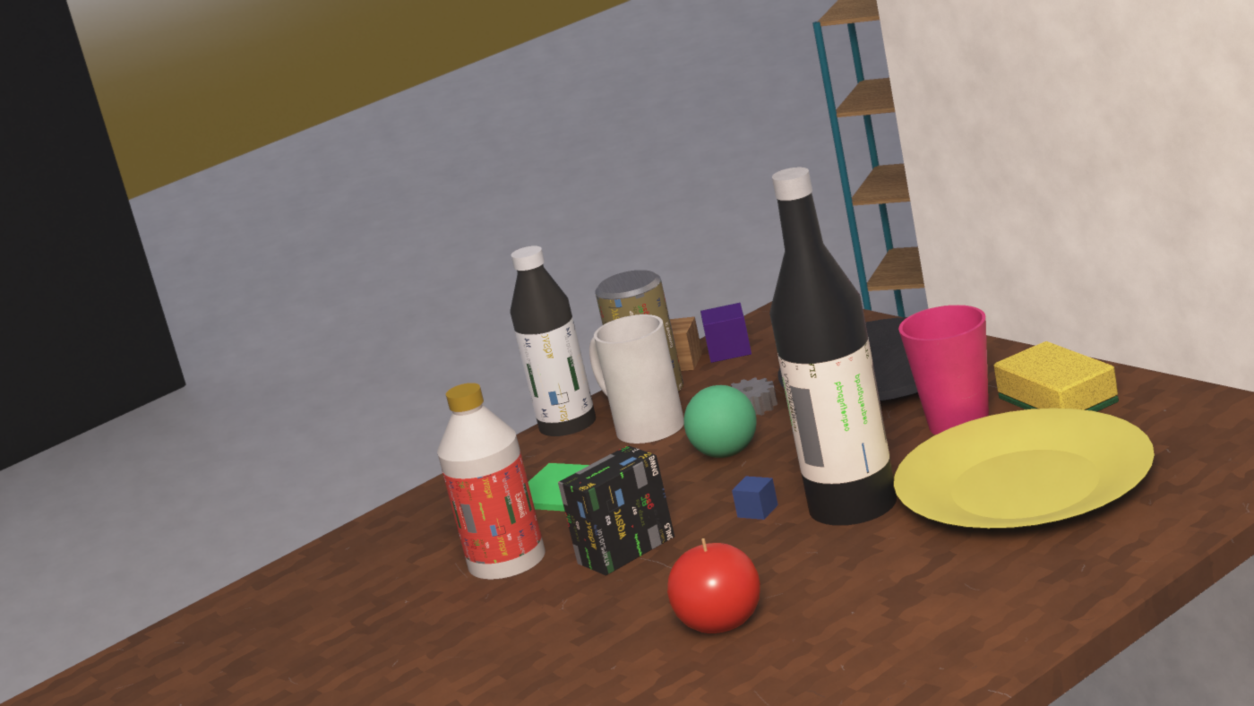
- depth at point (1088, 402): 6.2 ft
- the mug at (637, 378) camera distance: 6.6 ft
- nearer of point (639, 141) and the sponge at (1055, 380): the sponge at (1055, 380)
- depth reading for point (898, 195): 11.6 ft
